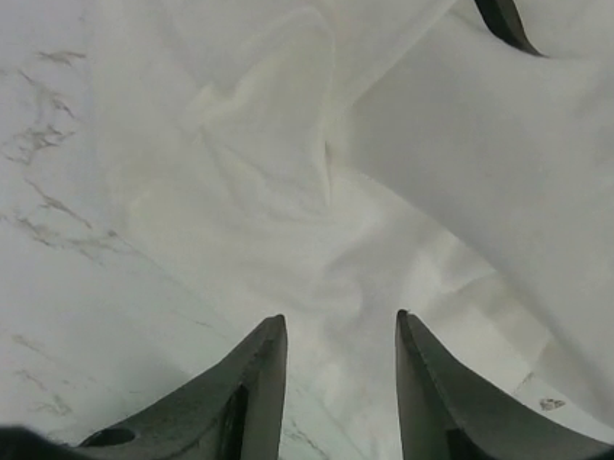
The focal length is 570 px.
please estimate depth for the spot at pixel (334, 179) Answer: Its depth is about 230 mm.
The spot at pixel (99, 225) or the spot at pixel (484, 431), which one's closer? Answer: The spot at pixel (484, 431) is in front.
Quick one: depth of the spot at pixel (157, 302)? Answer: About 287 mm.
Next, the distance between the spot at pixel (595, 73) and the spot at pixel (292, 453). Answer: approx 234 mm
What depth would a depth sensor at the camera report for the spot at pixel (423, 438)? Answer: Close to 91 mm.
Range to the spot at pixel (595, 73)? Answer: Roughly 184 mm from the viewpoint.
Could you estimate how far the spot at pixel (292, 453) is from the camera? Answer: Its depth is about 303 mm.
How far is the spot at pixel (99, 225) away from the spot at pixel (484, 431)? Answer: Around 240 mm.
